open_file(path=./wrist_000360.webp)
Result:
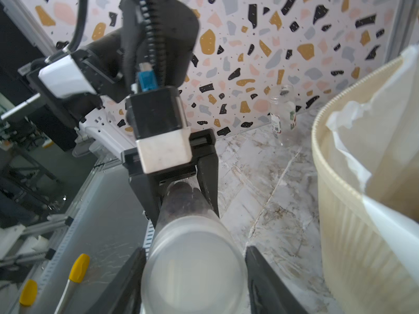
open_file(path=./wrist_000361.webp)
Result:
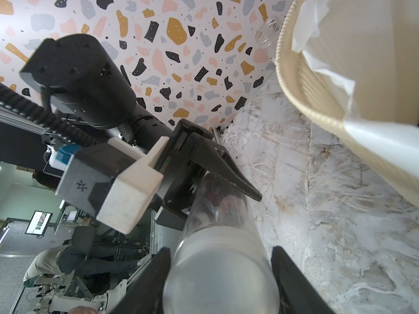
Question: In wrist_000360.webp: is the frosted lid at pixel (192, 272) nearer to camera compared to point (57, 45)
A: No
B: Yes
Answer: B

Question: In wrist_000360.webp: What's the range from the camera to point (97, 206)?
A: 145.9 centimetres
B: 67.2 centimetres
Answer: B

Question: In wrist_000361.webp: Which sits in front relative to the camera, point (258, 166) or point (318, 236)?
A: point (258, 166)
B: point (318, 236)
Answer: B

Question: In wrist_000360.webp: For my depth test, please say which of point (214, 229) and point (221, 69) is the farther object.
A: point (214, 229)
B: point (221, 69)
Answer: B

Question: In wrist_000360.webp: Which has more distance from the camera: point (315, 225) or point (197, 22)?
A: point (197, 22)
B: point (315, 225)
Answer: B

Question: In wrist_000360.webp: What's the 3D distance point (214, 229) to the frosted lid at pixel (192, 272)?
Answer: 2.2 centimetres

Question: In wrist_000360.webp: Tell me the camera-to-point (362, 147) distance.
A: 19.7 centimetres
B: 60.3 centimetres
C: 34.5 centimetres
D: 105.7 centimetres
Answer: A

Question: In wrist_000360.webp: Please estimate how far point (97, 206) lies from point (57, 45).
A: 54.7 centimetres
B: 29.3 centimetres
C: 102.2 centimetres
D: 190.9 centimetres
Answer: A

